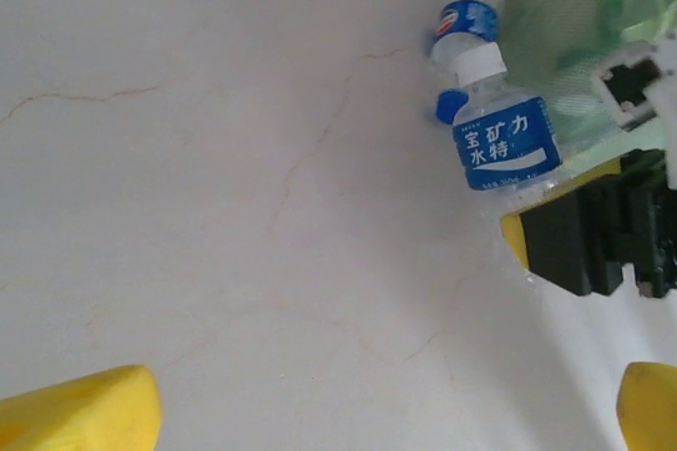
Suppose the gripper picks items starting from the bottom of the frame and working up. Which of the bottle located at (469, 15) or the blue cap located at (444, 111) does it pick first?
A: the bottle B: the blue cap
-> B: the blue cap
During a left-to-right gripper sweep in the camera's view, is the blue cap located at (444, 111) reached after or before the gripper's present spot?
A: before B: after
-> B: after
Suppose a fan blew on the bottle located at (469, 15) from the side that faces away from the centre of the picture. Which way would it get pushed, left or right?
A: right B: left
-> B: left
Would the bottle located at (469, 15) be on the left or right hand side of a person facing the camera head-on?
A: right B: left
-> B: left
Panning which way, right or left, would bring the blue cap located at (444, 111) through the centre of the view before it exits?
A: left B: right
-> B: right
